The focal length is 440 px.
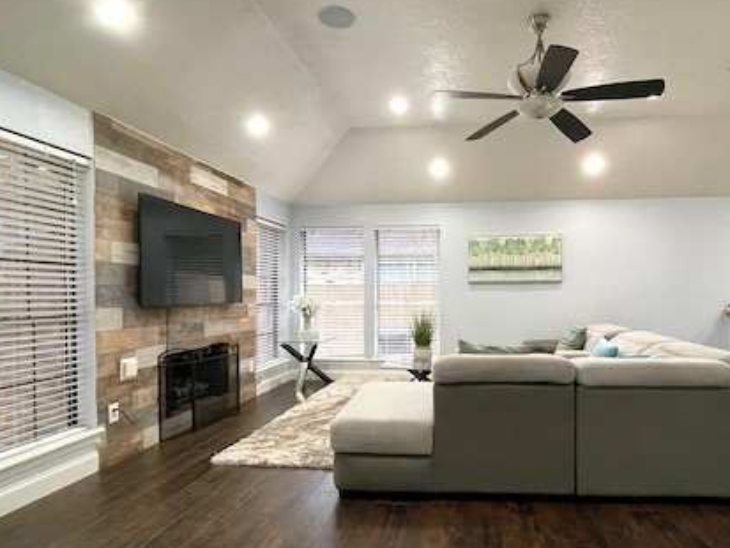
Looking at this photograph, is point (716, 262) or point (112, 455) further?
point (716, 262)

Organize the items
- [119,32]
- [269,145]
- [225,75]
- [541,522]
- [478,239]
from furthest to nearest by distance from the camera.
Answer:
[478,239], [269,145], [225,75], [119,32], [541,522]

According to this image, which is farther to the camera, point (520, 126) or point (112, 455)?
point (520, 126)

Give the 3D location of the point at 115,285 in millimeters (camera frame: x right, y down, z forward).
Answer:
(-1702, 101, 3468)

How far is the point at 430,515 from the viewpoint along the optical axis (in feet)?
7.27

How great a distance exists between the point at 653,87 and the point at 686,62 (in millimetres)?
1228

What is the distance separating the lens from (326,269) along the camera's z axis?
6444 mm

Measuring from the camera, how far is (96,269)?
3.32m

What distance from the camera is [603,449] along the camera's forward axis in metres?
2.20

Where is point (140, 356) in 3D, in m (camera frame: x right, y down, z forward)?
(-1.63, 0.64, 3.64)

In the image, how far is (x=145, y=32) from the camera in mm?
2936

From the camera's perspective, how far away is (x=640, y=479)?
7.05 ft

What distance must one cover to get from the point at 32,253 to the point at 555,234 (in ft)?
17.0

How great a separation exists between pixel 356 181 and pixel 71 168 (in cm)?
322

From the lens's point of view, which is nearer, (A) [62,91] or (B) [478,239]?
(A) [62,91]

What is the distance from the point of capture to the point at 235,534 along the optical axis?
7.14 ft

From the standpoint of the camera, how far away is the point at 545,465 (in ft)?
7.41

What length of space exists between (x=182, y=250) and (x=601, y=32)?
362 centimetres

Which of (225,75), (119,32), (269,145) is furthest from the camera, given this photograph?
(269,145)

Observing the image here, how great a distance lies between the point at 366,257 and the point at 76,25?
4018 millimetres

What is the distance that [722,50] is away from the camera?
305 centimetres

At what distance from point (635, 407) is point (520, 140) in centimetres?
359

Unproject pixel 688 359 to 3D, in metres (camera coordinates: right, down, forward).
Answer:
(1.85, 0.49, 2.23)
